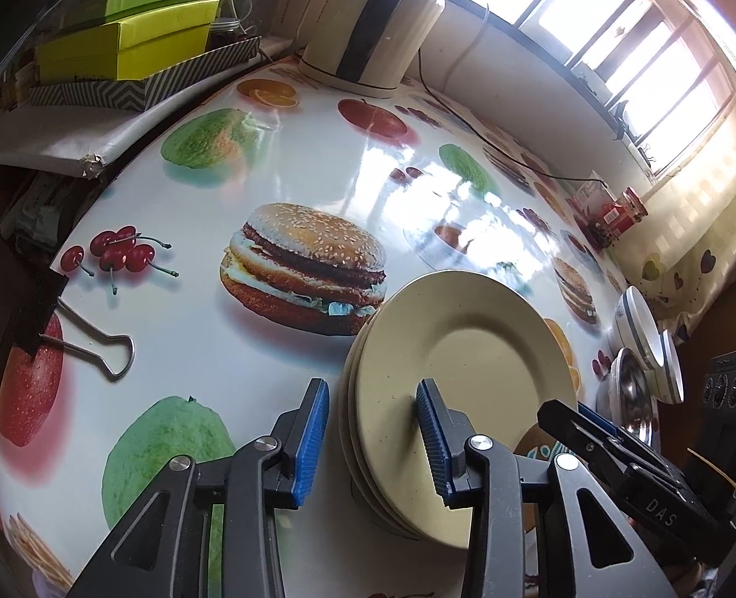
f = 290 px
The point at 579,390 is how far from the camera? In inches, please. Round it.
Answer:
about 8 in
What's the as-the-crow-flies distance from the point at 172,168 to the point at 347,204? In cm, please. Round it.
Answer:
about 13 cm
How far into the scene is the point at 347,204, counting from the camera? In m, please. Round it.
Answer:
about 0.20 m
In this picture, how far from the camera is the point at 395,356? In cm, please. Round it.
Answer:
about 12 cm
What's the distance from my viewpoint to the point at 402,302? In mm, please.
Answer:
about 134 mm
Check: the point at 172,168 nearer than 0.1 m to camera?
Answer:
nope
